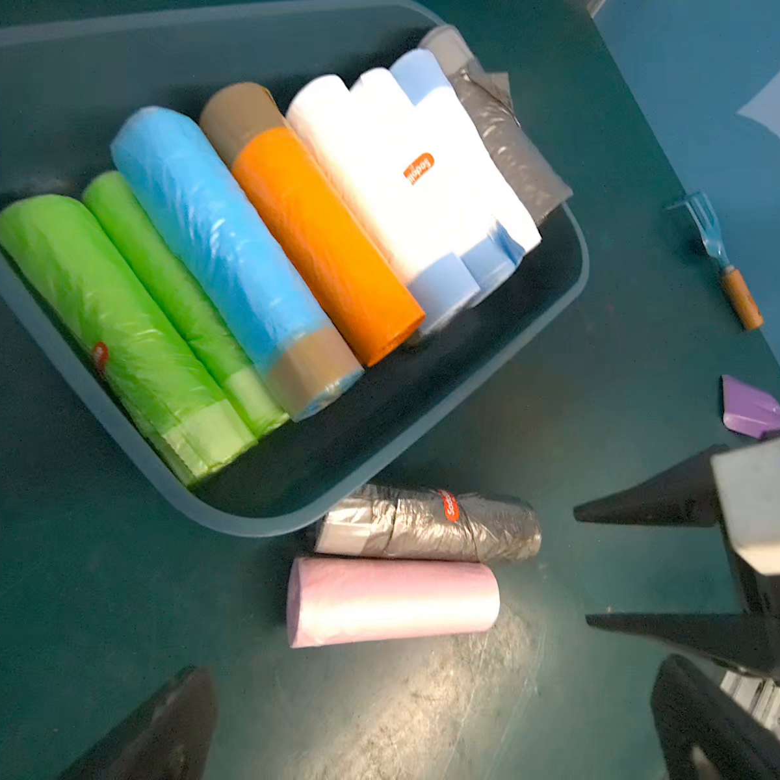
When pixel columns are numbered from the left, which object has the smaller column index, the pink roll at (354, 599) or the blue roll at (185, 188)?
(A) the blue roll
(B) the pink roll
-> (A)
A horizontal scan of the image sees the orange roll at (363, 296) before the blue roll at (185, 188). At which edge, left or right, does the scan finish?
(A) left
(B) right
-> (A)
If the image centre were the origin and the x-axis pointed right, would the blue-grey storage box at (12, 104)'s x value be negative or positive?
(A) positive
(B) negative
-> (B)
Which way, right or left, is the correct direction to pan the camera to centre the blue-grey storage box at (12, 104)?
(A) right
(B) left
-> (B)
